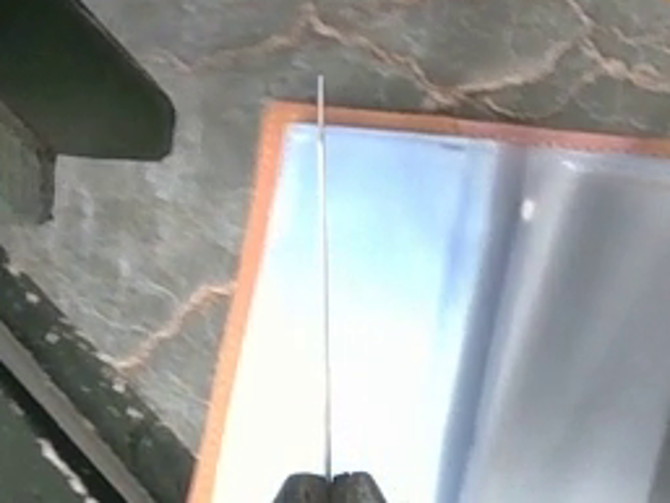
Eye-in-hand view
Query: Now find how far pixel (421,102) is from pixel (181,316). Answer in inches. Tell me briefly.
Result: Approximately 3.6 in.
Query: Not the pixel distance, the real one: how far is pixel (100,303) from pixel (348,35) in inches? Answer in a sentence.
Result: I get 4.4 in.
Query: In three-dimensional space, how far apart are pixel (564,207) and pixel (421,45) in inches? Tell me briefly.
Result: Approximately 2.3 in.
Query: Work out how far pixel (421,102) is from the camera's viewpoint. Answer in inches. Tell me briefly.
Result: 9.8 in from the camera.
